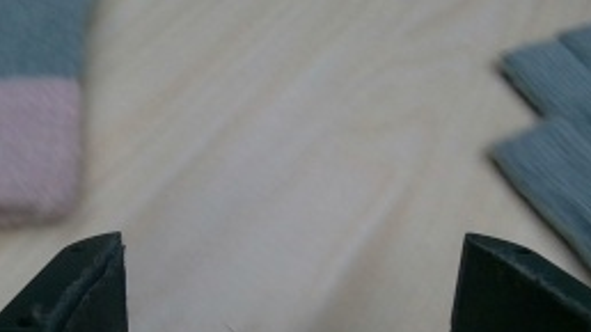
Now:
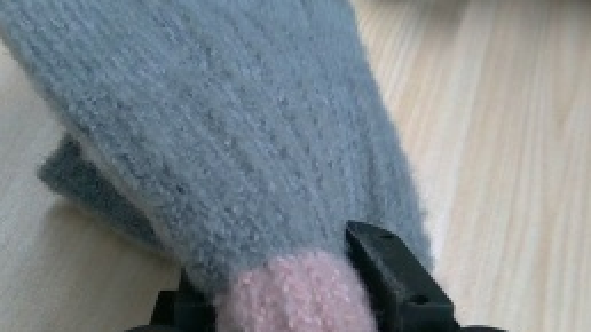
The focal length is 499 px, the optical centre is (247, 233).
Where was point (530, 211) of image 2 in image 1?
out of view
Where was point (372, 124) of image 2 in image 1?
out of view
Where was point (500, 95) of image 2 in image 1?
out of view
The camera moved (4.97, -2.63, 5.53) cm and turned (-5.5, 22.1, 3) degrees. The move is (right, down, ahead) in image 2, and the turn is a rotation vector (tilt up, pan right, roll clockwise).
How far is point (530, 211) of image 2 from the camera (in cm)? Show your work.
Match in image 1: out of view, so can't triangulate
Estimated depth ≈ 17.5 cm
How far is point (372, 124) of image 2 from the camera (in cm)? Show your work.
Match in image 1: out of view, so can't triangulate
Estimated depth ≈ 13.9 cm
